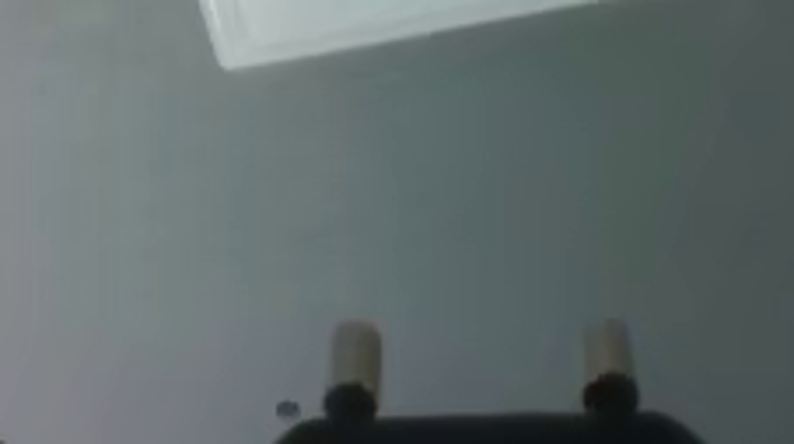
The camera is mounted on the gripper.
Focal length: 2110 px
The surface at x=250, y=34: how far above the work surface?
It's 4.9 cm up.
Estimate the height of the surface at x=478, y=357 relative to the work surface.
Its height is 0.0 cm.
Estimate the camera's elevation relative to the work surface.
It's 27.3 cm up.
